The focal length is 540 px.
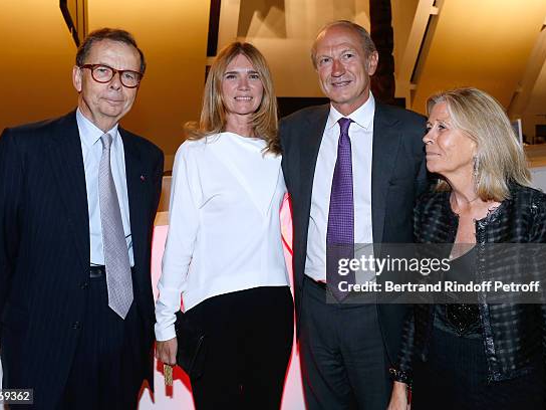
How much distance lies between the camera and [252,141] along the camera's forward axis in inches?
85.0

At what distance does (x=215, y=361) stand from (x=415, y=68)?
1125 centimetres

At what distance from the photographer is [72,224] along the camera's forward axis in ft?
5.77

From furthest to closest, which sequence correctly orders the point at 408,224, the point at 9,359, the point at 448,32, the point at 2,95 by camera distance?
the point at 448,32 → the point at 2,95 → the point at 408,224 → the point at 9,359

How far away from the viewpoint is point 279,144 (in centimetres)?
222

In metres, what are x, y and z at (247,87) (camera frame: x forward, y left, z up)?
(2.13, 0.10, 0.46)

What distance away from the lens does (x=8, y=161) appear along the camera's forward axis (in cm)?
172

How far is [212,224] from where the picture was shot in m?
2.02

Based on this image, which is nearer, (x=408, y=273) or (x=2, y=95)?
(x=408, y=273)

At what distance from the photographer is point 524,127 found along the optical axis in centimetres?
1370

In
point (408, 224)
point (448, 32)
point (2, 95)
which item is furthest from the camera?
point (448, 32)

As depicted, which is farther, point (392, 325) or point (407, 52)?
point (407, 52)

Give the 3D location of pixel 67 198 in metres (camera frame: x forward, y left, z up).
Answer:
(1.77, 0.67, 0.02)

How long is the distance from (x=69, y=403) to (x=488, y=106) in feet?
5.60

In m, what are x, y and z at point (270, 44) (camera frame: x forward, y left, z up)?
(11.02, 0.05, 3.25)

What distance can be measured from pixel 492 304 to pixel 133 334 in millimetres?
1224

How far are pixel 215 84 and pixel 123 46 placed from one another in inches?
15.7

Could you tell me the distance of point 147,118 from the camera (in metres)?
10.0

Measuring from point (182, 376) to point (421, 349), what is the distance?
44.3 inches

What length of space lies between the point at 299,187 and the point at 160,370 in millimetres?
1023

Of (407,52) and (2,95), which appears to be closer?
(2,95)

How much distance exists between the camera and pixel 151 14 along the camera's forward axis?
889 centimetres

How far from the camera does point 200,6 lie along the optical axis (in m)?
9.16
